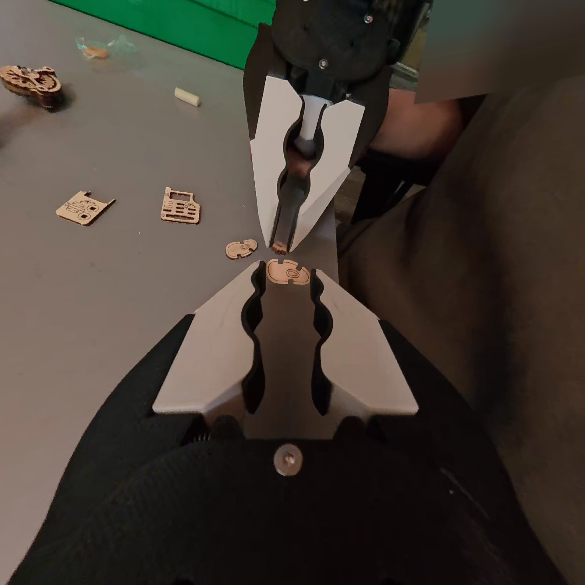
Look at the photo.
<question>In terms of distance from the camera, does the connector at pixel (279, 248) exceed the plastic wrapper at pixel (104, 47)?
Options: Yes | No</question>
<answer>No</answer>
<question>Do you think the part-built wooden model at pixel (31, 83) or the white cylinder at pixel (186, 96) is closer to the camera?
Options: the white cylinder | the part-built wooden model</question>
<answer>the part-built wooden model</answer>
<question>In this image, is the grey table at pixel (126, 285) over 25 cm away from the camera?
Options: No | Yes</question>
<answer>No</answer>
